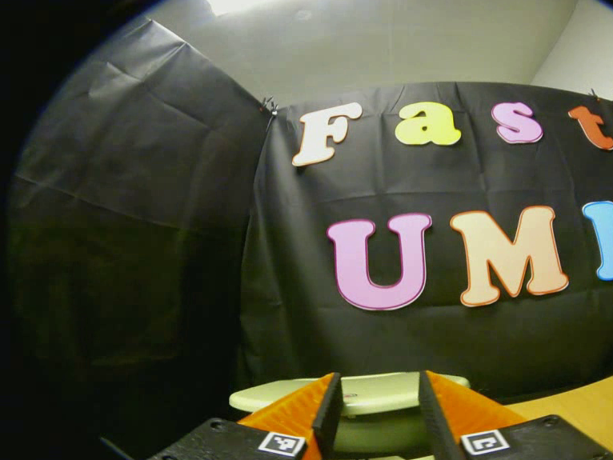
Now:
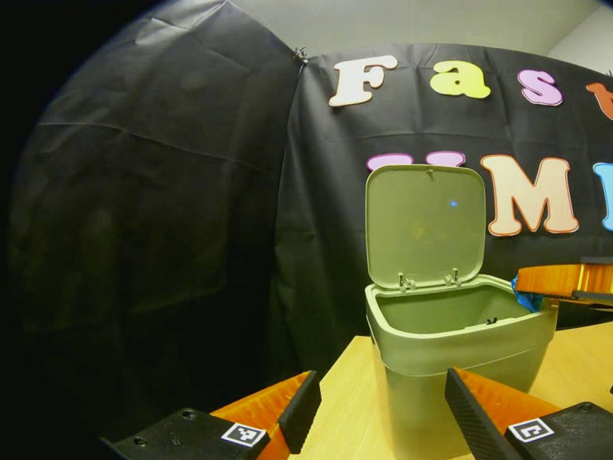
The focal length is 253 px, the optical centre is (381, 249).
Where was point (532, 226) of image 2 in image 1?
[512, 291]
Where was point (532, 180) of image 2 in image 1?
[511, 236]
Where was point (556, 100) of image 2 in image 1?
[535, 135]
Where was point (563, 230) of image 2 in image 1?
[550, 289]
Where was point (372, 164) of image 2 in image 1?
[332, 232]
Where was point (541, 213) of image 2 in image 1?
[523, 274]
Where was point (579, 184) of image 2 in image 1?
[567, 232]
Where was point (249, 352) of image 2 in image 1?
[214, 414]
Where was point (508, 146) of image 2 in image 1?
[482, 198]
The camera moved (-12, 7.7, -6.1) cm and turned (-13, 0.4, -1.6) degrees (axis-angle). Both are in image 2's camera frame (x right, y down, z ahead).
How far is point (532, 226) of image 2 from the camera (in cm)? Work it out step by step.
In image 1: (512, 291)
Lens distortion: too large to triangulate
Depth by eye ≈ 67.7 cm
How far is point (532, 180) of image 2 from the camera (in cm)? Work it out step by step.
In image 1: (511, 236)
Lens distortion: too large to triangulate
Depth by eye ≈ 66.8 cm
